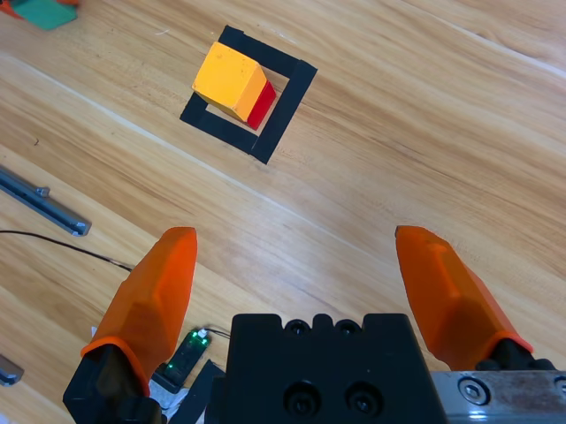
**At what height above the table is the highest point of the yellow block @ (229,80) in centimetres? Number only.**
8.0

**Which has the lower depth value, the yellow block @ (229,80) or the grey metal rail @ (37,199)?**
yellow block

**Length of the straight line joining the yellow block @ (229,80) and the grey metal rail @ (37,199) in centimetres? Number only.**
25.4

